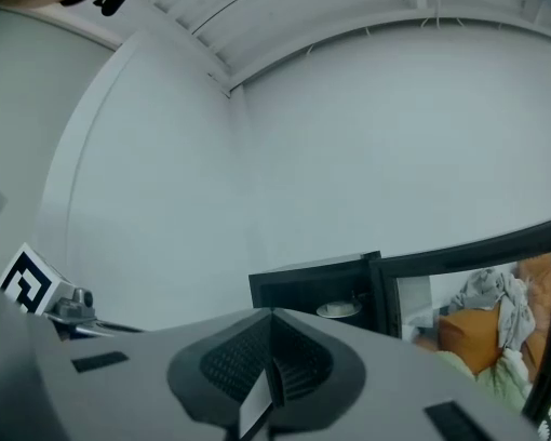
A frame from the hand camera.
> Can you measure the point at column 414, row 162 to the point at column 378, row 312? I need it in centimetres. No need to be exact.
Straight line: 82 cm.
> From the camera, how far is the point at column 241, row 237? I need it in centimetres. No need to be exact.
Approximately 100 cm.
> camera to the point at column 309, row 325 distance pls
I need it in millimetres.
It's 78 mm away.
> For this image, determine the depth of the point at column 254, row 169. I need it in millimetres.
Looks like 1138 mm.
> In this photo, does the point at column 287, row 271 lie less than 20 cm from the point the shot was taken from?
no
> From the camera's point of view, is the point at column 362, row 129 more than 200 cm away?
no
